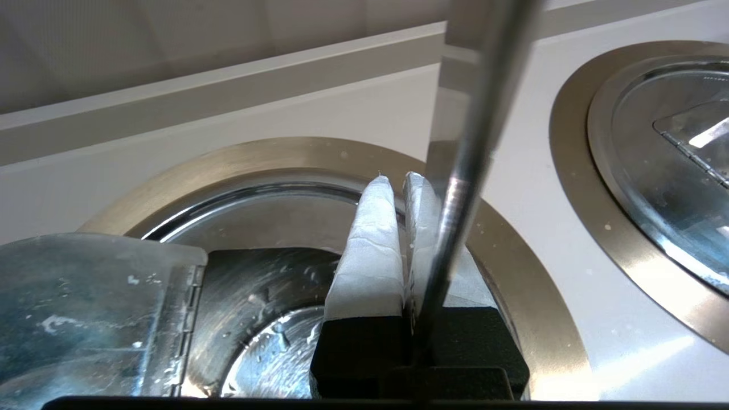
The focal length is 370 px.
(1) Between the spot at (672,137) and the spot at (589,250), which is at greater depth? Tell me briefly.
Solution: That's the spot at (672,137).
(2) Between the spot at (644,128) and the spot at (570,262), which is at greater depth? Tell me briefly.
Solution: That's the spot at (644,128).
(3) Between the spot at (53,250) and the spot at (708,292), which is at greater depth? Tell me briefly.
Solution: That's the spot at (708,292).
